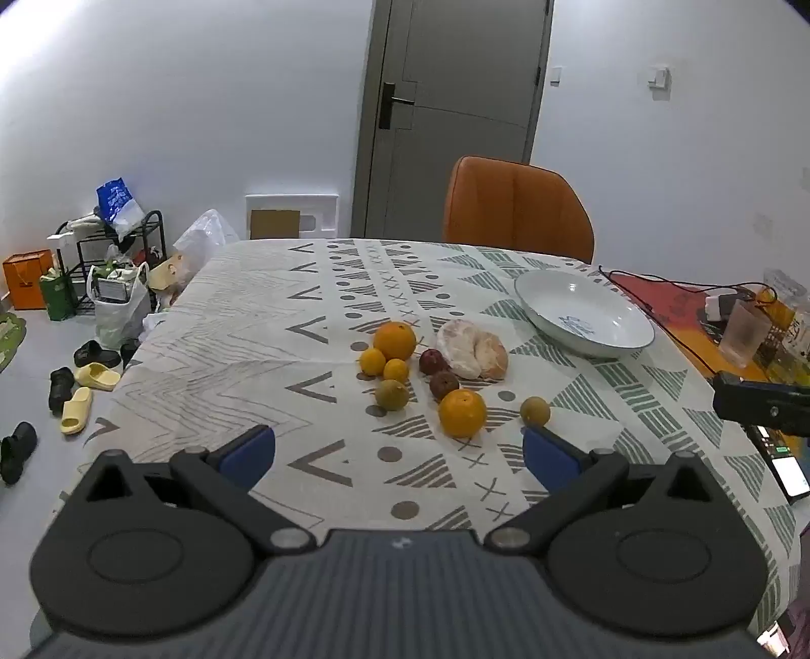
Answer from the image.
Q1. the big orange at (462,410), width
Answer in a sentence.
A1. That'd be about 1.5 in.

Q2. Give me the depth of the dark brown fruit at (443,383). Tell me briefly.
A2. Looks like 12.6 in.

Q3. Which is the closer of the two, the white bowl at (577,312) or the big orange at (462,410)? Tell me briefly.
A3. Should be the big orange.

